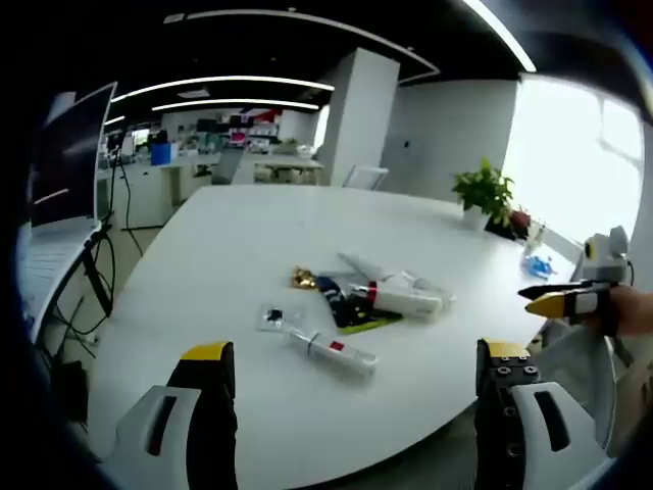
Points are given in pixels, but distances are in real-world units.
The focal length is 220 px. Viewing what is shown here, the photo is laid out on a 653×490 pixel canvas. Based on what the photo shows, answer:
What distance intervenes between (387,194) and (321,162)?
1955 millimetres

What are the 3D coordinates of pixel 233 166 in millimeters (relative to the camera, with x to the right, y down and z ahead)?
(-1069, -780, 1685)

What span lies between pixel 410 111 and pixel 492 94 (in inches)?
57.29

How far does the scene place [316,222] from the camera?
672mm

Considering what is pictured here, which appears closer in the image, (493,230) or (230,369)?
(230,369)

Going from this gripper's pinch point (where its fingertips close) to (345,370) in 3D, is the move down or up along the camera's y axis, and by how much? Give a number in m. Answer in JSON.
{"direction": "down", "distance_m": 0.097}

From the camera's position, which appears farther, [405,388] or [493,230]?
[493,230]

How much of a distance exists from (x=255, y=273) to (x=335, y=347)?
0.227 metres

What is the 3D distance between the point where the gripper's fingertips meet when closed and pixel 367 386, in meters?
0.151

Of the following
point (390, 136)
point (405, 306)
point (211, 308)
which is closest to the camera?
point (211, 308)

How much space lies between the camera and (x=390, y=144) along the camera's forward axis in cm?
336.4

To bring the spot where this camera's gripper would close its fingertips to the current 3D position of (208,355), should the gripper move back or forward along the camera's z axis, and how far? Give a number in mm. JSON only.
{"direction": "back", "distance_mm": 44}

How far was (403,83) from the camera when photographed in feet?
9.437

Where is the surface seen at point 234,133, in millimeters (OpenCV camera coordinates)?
(-2587, -2666, 3847)

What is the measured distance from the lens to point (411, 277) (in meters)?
0.439

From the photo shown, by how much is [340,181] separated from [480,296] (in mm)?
2646

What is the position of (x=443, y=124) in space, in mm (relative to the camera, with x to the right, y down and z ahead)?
(1323, -1775, 2428)

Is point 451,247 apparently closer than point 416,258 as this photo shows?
No

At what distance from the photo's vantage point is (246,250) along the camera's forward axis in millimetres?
445

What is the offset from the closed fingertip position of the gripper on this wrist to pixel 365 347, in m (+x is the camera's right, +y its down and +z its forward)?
(0.026, 0.083, 0.154)

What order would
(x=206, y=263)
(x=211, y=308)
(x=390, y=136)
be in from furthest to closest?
(x=390, y=136) → (x=206, y=263) → (x=211, y=308)

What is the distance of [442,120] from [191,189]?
3.676m

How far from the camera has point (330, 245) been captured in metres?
0.540

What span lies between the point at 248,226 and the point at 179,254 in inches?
8.82

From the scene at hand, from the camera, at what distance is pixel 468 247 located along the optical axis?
72.6 cm

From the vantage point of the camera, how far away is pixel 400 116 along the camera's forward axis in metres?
3.075

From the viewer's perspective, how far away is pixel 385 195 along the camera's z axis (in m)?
1.280
